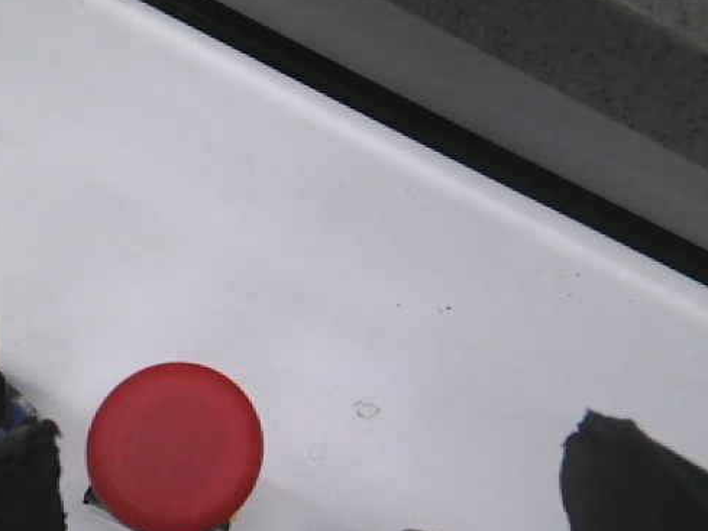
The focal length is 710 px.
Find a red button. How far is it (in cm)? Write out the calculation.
Position in the image: (175, 439)
Opposite edges: (136, 528), (214, 371)
Size in pixels = sqrt((214 - 136)^2 + (528 - 371)^2) = 175 px
True size ≈ 3.8 cm
Depth = focal length * true size / size in pixels = 710 * 3.8 / 175 = 15.4 cm
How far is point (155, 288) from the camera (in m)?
0.248
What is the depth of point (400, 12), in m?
0.251
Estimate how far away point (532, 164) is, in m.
0.300
